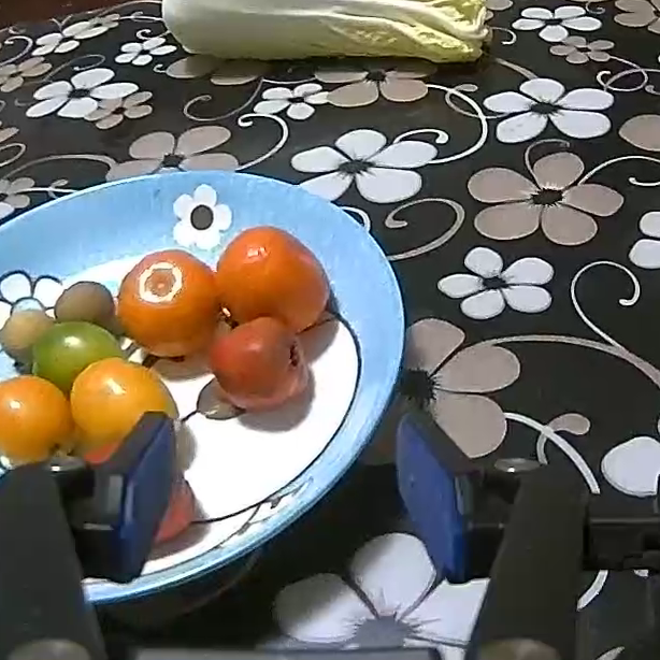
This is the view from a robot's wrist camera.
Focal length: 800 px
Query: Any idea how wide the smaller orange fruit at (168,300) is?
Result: 39 mm.
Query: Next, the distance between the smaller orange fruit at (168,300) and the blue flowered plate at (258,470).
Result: 71 mm.
